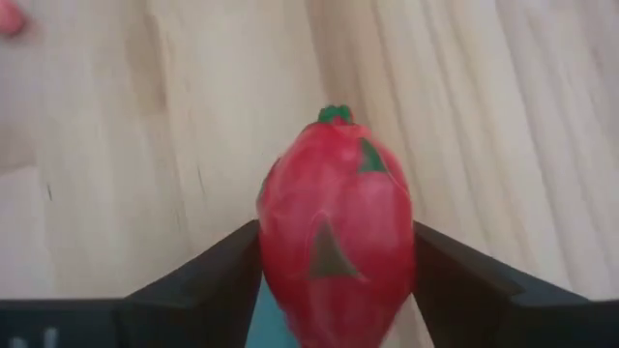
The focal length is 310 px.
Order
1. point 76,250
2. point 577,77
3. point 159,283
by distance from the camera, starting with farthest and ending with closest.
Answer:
point 577,77, point 76,250, point 159,283

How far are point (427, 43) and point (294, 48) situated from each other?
9.9 cm

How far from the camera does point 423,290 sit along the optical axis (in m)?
0.090

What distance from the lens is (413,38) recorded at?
0.762 feet

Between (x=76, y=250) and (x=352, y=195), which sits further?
(x=76, y=250)

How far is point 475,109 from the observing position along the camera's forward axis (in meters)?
0.229

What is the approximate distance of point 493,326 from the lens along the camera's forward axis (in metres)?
0.063

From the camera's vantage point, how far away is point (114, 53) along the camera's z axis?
223 millimetres

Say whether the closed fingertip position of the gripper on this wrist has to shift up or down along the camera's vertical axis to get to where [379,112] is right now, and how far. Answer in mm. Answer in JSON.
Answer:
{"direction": "up", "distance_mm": 64}

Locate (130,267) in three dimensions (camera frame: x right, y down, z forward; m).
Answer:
(-0.120, 0.062, 0.211)

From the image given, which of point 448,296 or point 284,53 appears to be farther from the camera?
point 284,53

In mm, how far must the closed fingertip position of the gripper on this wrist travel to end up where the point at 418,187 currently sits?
133

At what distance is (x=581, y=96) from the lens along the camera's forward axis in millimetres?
233

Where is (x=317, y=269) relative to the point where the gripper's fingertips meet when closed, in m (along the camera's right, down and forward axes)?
(-0.008, 0.006, -0.028)

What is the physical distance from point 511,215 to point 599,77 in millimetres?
127

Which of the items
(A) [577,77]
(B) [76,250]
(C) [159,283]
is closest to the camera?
(C) [159,283]

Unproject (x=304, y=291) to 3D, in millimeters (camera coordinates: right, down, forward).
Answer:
(-1, 31, 84)

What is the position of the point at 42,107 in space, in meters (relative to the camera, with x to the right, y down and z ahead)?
(-0.186, -0.048, 0.217)

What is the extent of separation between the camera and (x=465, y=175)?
225 mm

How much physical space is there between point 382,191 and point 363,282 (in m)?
0.024

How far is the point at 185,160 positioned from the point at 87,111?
7.8 cm

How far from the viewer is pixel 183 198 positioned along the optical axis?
0.216m

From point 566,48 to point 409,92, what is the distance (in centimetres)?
12.7

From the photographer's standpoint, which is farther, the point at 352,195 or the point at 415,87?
the point at 415,87

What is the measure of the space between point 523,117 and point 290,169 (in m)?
0.220

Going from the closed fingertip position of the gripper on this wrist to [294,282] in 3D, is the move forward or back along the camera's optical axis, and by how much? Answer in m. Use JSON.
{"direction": "back", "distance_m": 0.025}

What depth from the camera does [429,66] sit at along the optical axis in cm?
23.1
